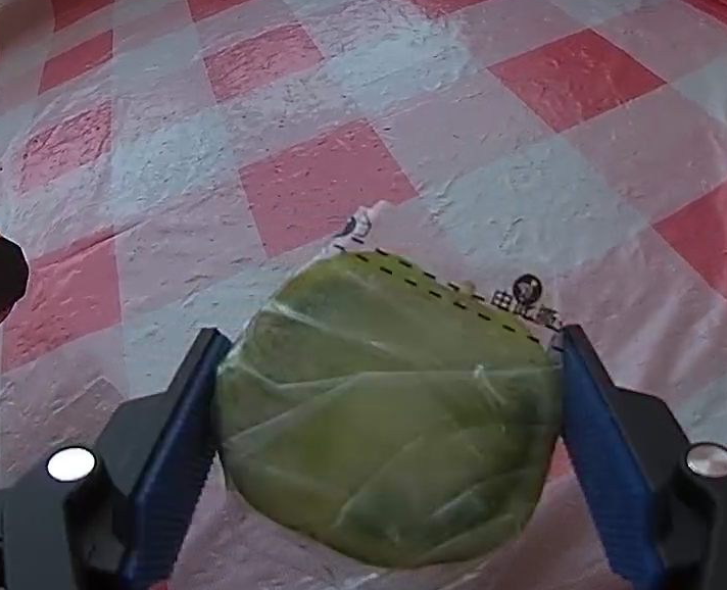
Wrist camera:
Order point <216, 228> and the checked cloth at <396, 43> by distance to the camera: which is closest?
point <216, 228>
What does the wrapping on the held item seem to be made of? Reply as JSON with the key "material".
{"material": "clear plastic"}
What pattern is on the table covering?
It has a red, pink and white checked pattern.
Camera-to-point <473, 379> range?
10.8cm
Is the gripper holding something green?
Yes, it is.
